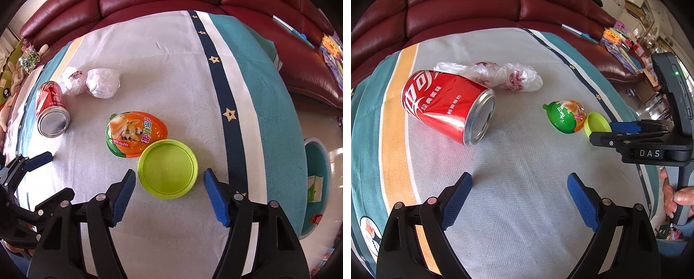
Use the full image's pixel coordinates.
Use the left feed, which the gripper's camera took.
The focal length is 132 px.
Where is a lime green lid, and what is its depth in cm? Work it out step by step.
Position in the image: (167, 168)
Opposite edges: (137, 169), (198, 169)
Size in pixels = 198 - 137 = 61 px
Real size ~ 5.7 cm
Depth = focal length * real size / size in pixels = 132 * 5.7 / 61 = 12.3 cm
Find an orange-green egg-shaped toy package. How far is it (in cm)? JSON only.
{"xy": [134, 134], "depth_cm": 11.9}
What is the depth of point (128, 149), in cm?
12.2
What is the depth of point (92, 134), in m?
0.15
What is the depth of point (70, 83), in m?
0.13
